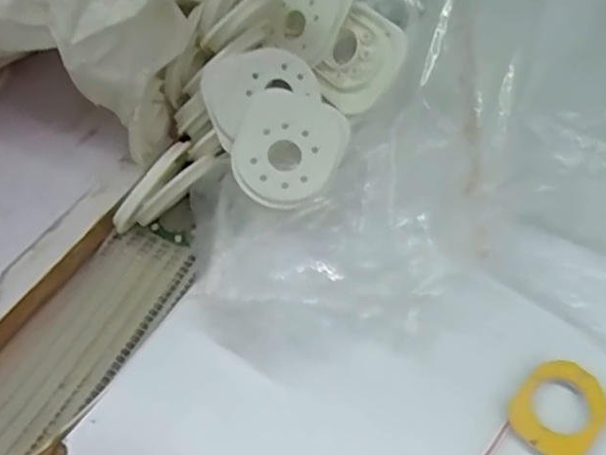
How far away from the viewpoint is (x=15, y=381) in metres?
0.304

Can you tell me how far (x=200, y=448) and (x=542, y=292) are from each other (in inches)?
6.22

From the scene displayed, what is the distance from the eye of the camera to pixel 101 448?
257 millimetres

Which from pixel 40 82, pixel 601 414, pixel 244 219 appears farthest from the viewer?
pixel 40 82

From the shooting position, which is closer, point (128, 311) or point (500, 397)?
point (500, 397)

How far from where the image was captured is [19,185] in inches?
13.49

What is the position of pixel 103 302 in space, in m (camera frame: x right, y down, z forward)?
(-0.102, 0.038, 0.325)

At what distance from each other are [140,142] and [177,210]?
46 mm

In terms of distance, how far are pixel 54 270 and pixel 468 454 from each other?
0.695ft

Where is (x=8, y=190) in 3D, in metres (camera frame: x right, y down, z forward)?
(-0.157, -0.020, 0.342)

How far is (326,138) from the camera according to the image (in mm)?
292

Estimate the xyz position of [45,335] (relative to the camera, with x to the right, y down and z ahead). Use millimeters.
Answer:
(-127, 53, 315)

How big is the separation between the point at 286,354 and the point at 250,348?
0.015m

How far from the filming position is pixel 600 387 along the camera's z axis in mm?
250

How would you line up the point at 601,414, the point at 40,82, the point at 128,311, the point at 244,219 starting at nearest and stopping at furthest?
the point at 601,414 → the point at 244,219 → the point at 128,311 → the point at 40,82

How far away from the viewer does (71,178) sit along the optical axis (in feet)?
1.115

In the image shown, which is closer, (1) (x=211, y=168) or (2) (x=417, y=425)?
(2) (x=417, y=425)

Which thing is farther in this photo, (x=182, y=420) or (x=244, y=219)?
(x=244, y=219)

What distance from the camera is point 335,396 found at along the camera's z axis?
25.5 centimetres

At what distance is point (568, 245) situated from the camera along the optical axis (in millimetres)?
288

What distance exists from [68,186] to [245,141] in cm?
11.1

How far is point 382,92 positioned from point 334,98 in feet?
0.084

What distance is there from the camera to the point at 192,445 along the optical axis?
25.2 cm
